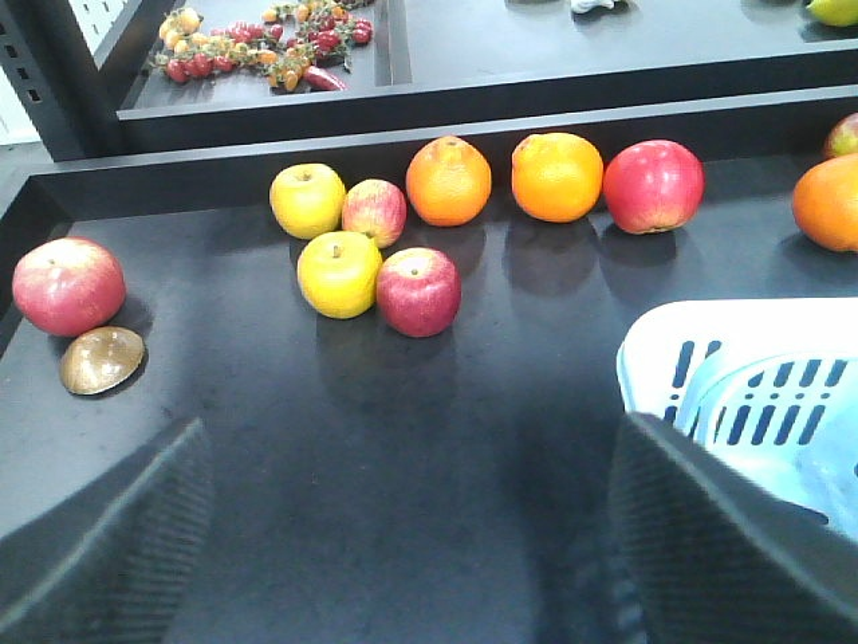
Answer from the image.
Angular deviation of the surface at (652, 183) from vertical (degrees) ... 41
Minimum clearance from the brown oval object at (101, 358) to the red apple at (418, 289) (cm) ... 21.8
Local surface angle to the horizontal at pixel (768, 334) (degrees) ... 67
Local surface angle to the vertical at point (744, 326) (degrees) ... 20
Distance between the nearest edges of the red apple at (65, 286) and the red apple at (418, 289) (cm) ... 24.7
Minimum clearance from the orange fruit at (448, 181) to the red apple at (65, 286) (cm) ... 28.9
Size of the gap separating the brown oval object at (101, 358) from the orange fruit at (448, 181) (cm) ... 29.4
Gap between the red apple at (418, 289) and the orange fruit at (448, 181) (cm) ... 9.8
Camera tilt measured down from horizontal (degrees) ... 47
